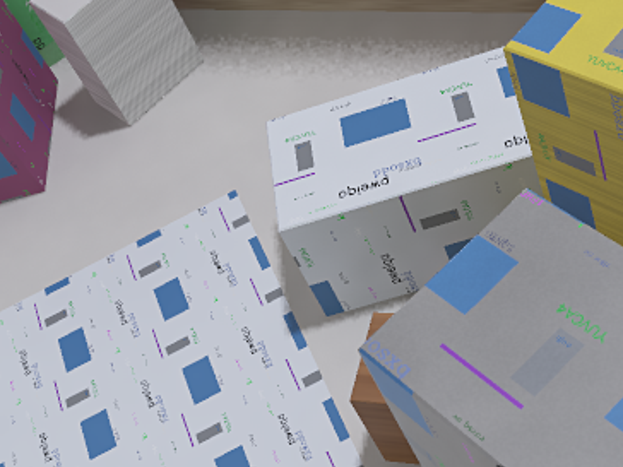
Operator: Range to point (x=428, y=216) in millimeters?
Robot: around 518 millimeters
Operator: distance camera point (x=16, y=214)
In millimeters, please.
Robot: around 681 millimeters
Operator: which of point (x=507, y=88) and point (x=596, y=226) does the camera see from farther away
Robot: point (x=507, y=88)
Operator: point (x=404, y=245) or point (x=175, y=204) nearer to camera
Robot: point (x=404, y=245)
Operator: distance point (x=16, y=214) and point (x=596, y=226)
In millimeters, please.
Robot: around 379 millimeters
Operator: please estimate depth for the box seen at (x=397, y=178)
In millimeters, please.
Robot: around 510 millimeters
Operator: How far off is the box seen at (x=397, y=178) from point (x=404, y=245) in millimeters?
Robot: around 36 millimeters
